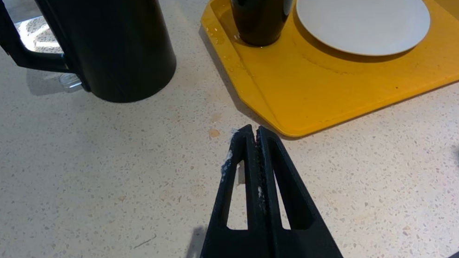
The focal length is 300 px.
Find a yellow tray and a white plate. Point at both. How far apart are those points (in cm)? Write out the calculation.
Yellow tray: at (310, 86), depth: about 41.8 cm
White plate: at (363, 15), depth: about 47.4 cm
Gap in the image plane: about 16.1 cm
Depth gap = 47.4 - 41.8 = 5.6 cm
Total distance = sqrt(gap in the image plane^2 + depth gap^2) = sqrt(16.1^2 + 5.6^2) = 17.0 cm
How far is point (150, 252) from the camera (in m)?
0.314
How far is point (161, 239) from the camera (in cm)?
32.1
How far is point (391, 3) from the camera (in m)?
0.483
